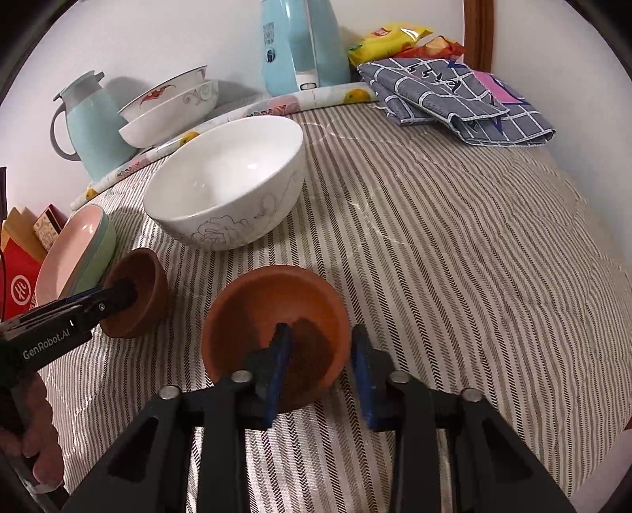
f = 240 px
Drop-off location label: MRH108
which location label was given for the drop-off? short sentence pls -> The drop-off location label is MRH108.
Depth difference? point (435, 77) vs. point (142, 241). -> 3.7 centimeters more distance.
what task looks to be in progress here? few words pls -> Handling bowls on a table
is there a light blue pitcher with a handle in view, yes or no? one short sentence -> Yes, there's a light blue pitcher with a handle at the upper left.
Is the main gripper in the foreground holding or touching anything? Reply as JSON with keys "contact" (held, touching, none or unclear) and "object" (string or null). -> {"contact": "unclear", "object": "brown bowl between the jaws"}
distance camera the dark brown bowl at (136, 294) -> Estimated at 15.0 centimeters.
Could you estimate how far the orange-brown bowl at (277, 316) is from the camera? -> Its depth is about 12.9 centimeters.
